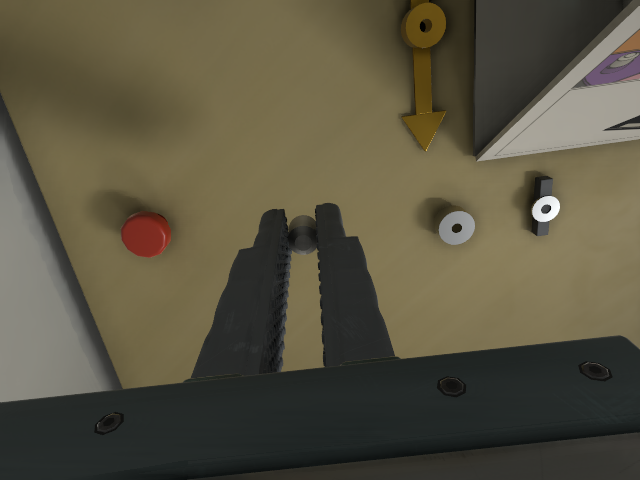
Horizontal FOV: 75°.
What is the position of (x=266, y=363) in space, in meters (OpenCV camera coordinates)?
(-0.014, 0.032, 0.106)

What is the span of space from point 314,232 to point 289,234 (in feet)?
0.039

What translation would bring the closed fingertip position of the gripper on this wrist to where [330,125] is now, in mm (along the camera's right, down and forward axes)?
(15, -66, 54)

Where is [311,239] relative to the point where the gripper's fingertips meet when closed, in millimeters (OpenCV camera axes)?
(4, 5, -13)

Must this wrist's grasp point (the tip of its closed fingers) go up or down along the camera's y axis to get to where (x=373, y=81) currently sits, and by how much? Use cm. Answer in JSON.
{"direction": "up", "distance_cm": 9.0}

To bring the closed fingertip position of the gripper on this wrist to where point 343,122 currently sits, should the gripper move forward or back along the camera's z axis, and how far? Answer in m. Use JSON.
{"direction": "forward", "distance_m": 0.053}

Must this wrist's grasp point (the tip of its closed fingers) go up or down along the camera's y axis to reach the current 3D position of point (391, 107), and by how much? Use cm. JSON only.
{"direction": "up", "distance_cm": 7.6}

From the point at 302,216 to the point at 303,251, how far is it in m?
0.019

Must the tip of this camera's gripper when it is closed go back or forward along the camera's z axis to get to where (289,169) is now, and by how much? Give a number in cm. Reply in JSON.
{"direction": "forward", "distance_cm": 6.4}

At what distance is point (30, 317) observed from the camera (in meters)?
0.279

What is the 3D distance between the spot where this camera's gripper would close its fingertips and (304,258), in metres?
0.091

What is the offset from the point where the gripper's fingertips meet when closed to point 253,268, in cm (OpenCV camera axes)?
(-1.5, 1.5, -6.4)

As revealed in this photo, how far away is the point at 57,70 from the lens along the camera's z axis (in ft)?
0.809

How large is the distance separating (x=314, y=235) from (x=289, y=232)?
0.012 meters

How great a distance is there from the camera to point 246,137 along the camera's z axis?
0.865ft

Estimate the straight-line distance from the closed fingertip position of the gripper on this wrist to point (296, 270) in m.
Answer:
0.097

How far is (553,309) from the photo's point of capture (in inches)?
12.51

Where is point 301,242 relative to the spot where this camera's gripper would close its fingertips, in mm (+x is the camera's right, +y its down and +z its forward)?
(0, 7, -13)

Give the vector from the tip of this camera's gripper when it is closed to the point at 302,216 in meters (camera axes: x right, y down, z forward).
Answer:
(0.000, -0.006, -0.001)

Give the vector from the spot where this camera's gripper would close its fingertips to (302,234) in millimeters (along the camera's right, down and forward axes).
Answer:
(0, 3, -14)
